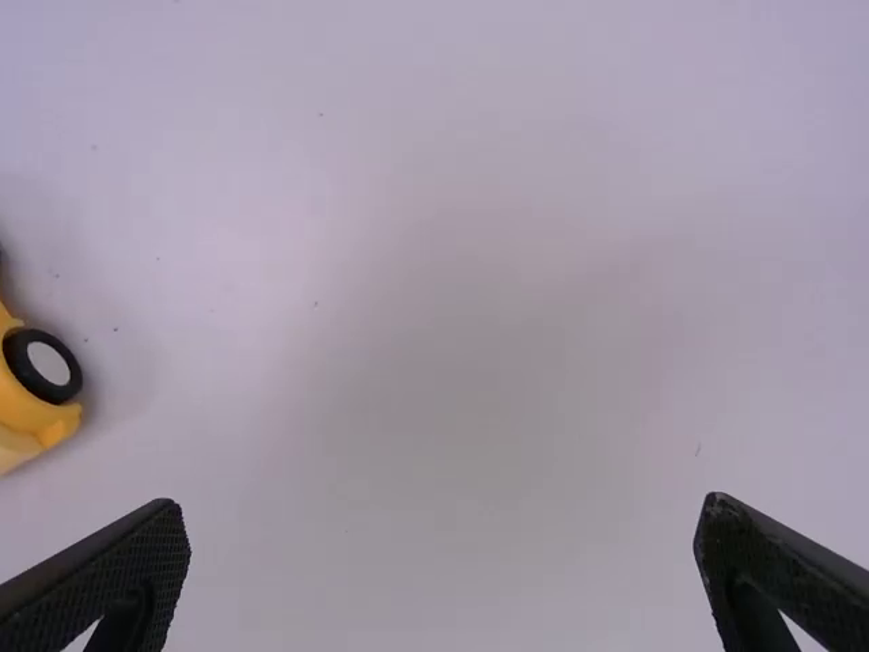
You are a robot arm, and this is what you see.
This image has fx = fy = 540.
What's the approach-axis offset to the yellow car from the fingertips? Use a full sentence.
Looking down the gripper's axis, the fingertips are behind the yellow car by 7.4 centimetres.
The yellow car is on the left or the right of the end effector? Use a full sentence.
Compared with the jaws, the yellow car is off to the left.
